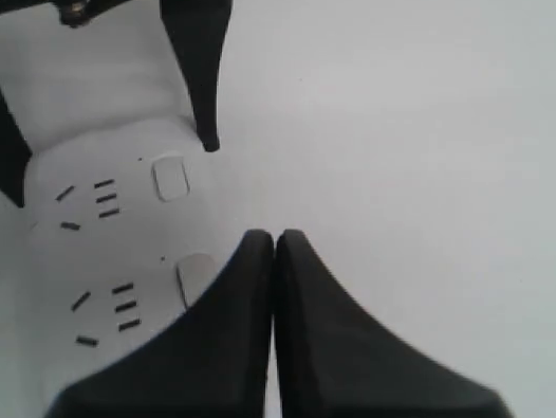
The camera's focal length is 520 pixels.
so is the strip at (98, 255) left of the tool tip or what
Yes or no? Yes
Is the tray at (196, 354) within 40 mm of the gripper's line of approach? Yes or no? Can't see any tray
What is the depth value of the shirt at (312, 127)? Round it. Shirt not found
